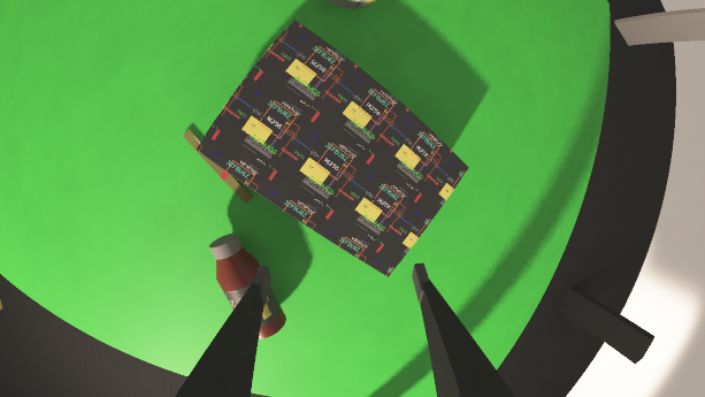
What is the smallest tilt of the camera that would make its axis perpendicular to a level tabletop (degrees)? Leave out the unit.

18

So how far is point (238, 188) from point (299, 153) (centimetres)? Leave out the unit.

8.4

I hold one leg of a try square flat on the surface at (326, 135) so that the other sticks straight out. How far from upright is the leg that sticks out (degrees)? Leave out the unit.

0

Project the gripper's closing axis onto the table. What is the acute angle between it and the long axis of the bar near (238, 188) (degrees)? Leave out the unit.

50

